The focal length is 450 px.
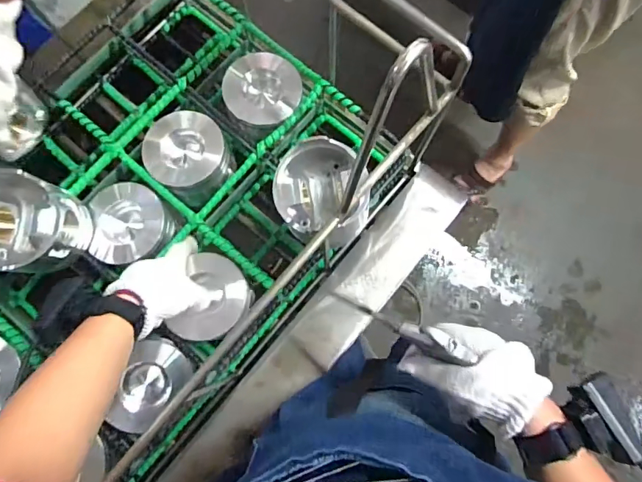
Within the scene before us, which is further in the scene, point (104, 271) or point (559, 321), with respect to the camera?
point (559, 321)

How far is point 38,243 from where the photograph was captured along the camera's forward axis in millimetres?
514

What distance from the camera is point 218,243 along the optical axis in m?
0.59

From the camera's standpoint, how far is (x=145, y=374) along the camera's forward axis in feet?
1.93

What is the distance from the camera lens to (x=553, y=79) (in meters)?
0.92

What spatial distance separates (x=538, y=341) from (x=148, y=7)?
1286 mm

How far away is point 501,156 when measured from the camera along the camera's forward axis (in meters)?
1.26

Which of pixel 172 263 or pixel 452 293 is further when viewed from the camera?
pixel 452 293

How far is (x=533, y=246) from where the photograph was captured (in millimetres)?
1322

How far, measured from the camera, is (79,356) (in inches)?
16.70

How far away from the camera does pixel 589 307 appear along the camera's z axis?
144.0 cm

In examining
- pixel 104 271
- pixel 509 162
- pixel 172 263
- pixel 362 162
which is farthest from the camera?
pixel 509 162

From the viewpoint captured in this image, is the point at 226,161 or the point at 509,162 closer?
the point at 226,161

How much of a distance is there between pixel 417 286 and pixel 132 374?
0.92m

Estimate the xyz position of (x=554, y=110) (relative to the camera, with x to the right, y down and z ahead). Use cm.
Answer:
(52.8, -29.5, 98.9)

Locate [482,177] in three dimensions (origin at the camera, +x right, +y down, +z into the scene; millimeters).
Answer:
(479, -188, 1315)

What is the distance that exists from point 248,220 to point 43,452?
40.0 cm

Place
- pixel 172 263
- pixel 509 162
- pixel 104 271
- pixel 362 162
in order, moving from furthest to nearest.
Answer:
pixel 509 162 > pixel 104 271 > pixel 172 263 > pixel 362 162

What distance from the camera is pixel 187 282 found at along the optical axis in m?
0.56

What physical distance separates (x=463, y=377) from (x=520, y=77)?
0.76 m

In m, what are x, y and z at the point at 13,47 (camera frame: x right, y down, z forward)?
(-0.314, -0.198, 0.466)

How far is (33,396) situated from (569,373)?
52.66 inches

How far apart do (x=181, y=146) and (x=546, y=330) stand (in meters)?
1.17
